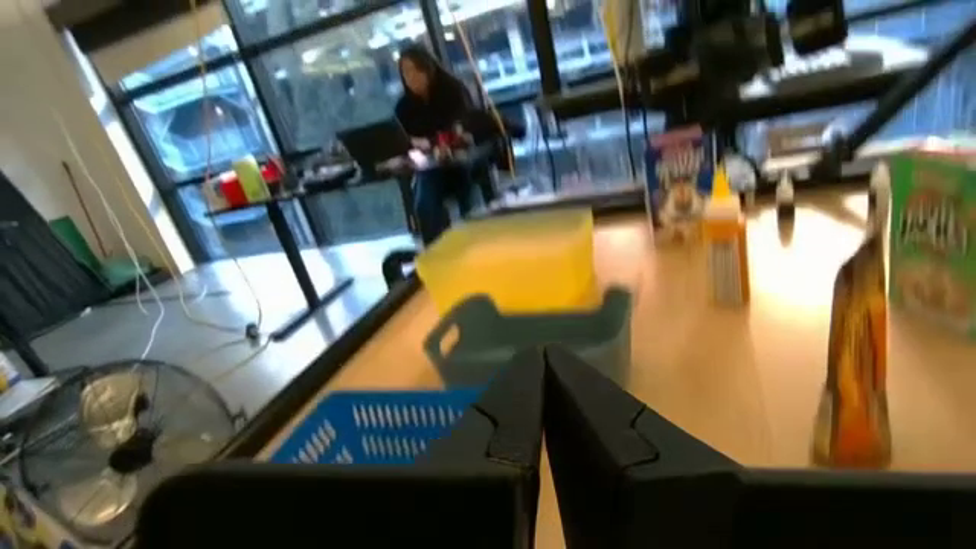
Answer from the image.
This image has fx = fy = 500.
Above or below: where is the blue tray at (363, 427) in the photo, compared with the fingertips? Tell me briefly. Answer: In the photo, the blue tray at (363, 427) is below the fingertips.
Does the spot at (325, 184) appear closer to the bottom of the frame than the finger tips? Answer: No.
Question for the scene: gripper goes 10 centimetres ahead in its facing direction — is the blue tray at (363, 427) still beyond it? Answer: yes
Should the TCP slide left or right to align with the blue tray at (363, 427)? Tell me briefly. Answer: Looks like left.
